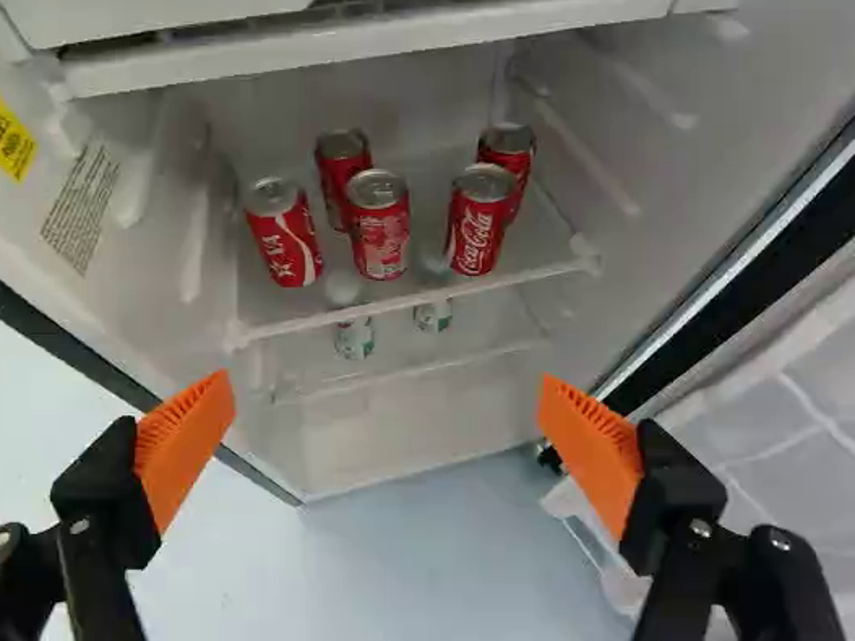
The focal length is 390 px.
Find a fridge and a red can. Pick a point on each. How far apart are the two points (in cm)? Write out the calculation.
Fridge: at (88, 65), depth ≈ 18.0 cm
Red can: at (274, 200), depth ≈ 33.8 cm
Offset across the image ≈ 4.9 cm
Depth offset = 33.8 − 18.0 = 15.8 cm
Distance = √(offset across the image² + depth offset²) = √(4.9² + 15.8²) = 16.5 cm
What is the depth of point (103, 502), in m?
0.104
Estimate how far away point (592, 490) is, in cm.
13.8
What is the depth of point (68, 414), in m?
0.731
